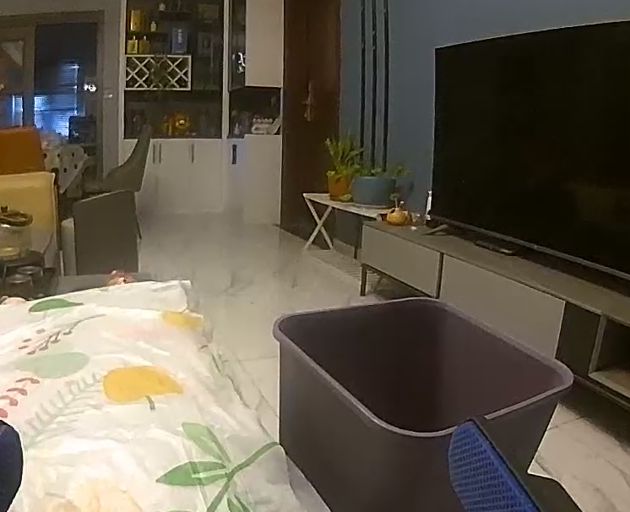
Depth to the television at pixel (575, 144), please. Tell me briefly.
Somewhere near 168 cm.
The dark grey trash bin at pixel (414, 405) is less than 100 cm from camera, true? Reply YES or NO.
YES.
What's the distance to point (386, 203) from the camera position? Tell me briefly.
About 291 cm.
What's the distance from my viewpoint to point (24, 152)? Tell me briefly.
294 cm from the camera.
distance from camera to point (448, 222)? Tell me briefly.
About 240 cm.
What's the straight distance from the dark grey trash bin at pixel (414, 405) over to point (296, 298)? Tell me briefly.
Looks like 204 cm.
Depth to point (111, 120), please. Answer in a sentence.
Point (111, 120) sits about 479 cm away.
